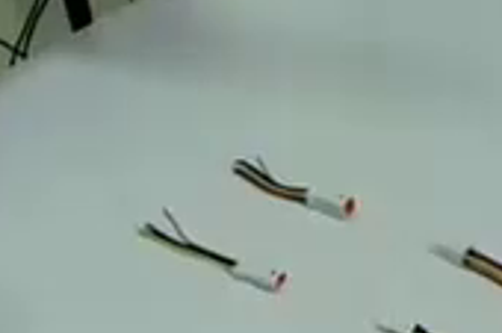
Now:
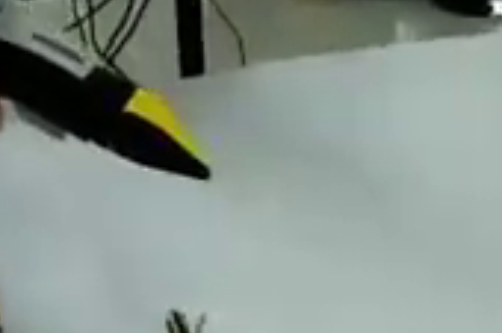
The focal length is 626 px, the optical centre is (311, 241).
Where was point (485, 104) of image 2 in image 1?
out of view
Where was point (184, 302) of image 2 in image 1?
[233, 155]
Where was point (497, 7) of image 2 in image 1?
out of view
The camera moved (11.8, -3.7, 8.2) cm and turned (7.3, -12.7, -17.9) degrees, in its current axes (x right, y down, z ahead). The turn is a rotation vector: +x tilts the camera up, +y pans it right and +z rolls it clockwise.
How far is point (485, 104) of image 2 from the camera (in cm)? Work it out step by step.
Same point in image 1: out of view, so can't triangulate
Depth by eye: about 61.2 cm
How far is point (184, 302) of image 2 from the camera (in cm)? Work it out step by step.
Same point in image 1: (233, 155)
Lens distortion: small
Without the rotation = (233, 155) rotated by (-7.3, 12.7, 17.9) degrees = (388, 236)
Parallax in x = 388 - 184 = 204 px
Pixels from centre = 388 - 311 = 77 px
Depth = (focal length * move right - pixels from centre * move ahead) / parallax = (626 * 11.8 - 77 * 8.2) / 204 = (7386.8 - 631.4) / 204 = 6755.4 / 204 = 33.1 cm
